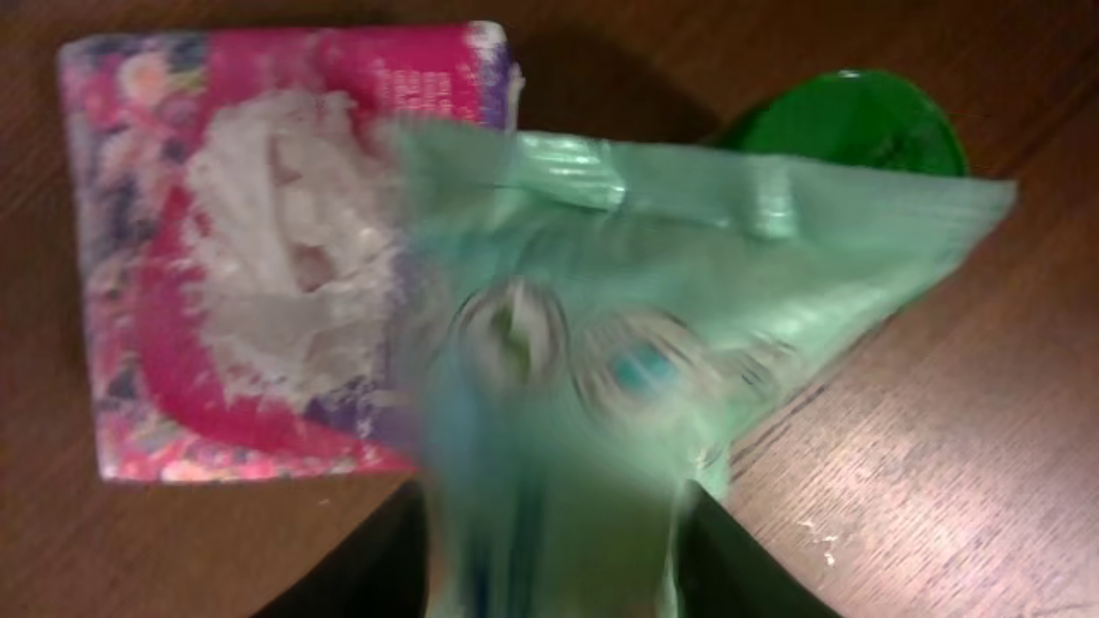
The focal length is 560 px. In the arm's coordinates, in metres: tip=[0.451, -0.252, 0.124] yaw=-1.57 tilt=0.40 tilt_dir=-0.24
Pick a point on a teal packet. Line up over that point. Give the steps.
Teal packet: pixel (661, 275)
Where the gripper would land: (543, 511)
Gap right in the picture: about 0.029 m
Gap up in the picture: about 0.041 m
Picture right, in the arm's axes = (cos(yaw), sin(yaw)) = (cos(-1.57), sin(-1.57)) = (0.001, -1.000)
Picture up, in the arm's axes = (-sin(yaw), cos(yaw)) = (1.000, 0.001)
Move = gap right * picture right + gap up * picture up = 0.029 * (0.001, -1.000) + 0.041 * (1.000, 0.001) = (0.041, -0.029) m
Target = tip + move = (0.451, -0.252) + (0.041, -0.029) = (0.492, -0.281) m
Distance to move = sqrt(0.041^2 + (-0.029)^2) = 0.050 m
Lined up before moving (within 0.02 m)? 0.050 >= 0.02, so no
